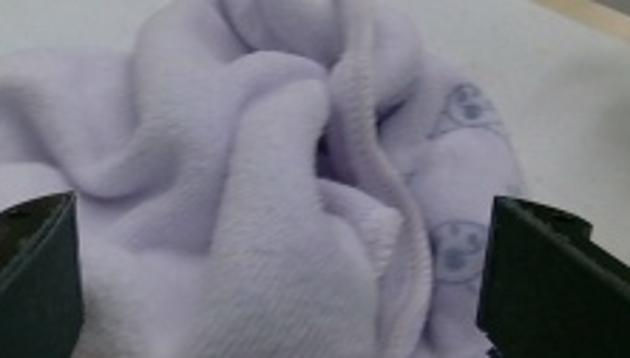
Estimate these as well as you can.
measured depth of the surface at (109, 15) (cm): 33.4
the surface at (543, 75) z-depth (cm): 38.6
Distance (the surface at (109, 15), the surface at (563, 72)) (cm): 26.7
